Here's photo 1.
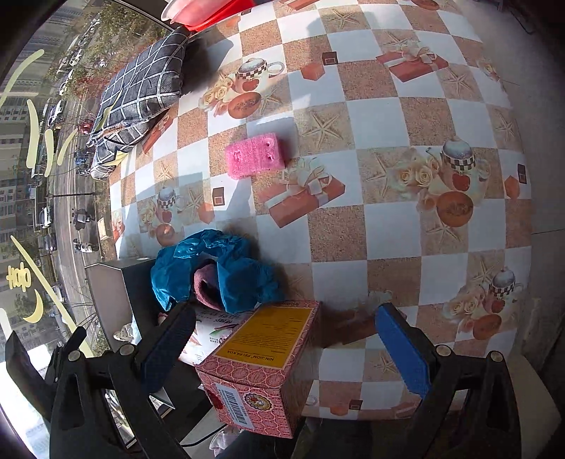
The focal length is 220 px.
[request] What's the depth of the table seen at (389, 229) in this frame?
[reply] 22.5 centimeters
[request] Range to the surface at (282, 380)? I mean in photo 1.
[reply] 13.3 centimeters
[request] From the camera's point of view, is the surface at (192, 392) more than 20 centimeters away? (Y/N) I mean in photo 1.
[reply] Y
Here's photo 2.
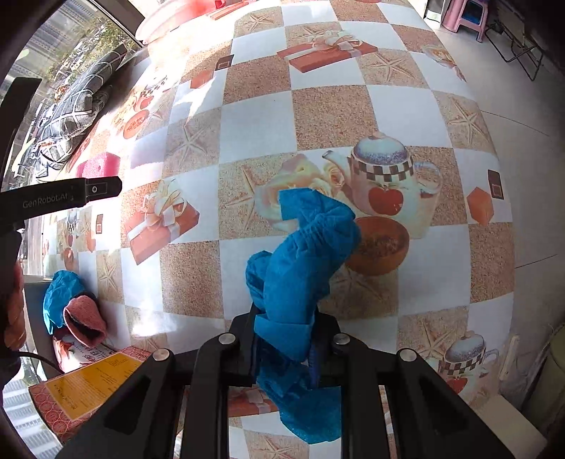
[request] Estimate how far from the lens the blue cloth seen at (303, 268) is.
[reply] 7.9 centimeters
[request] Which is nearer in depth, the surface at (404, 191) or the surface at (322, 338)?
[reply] the surface at (322, 338)
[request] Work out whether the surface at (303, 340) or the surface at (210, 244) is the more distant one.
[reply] the surface at (210, 244)
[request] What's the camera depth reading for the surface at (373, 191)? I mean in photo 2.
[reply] 14.4 centimeters
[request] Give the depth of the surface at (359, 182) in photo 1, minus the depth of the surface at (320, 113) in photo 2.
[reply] 7.5 centimeters
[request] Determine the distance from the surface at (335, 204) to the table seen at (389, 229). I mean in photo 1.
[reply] 6.8 centimeters
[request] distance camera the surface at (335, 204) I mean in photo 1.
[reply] 24.1 centimeters
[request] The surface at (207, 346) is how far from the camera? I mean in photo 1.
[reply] 25.6 centimeters
